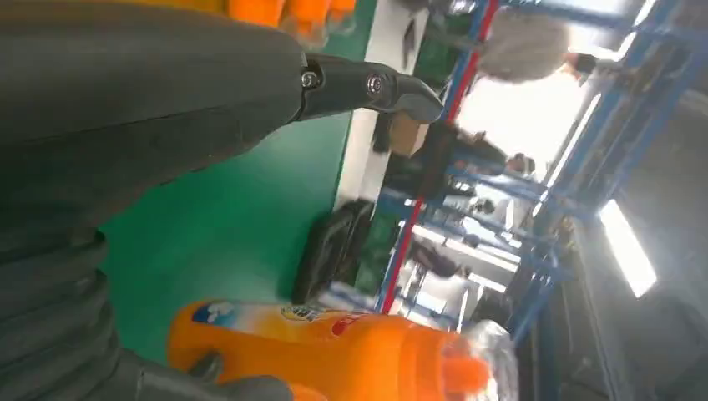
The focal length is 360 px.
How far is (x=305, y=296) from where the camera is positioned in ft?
2.724

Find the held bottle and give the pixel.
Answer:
(333, 354)
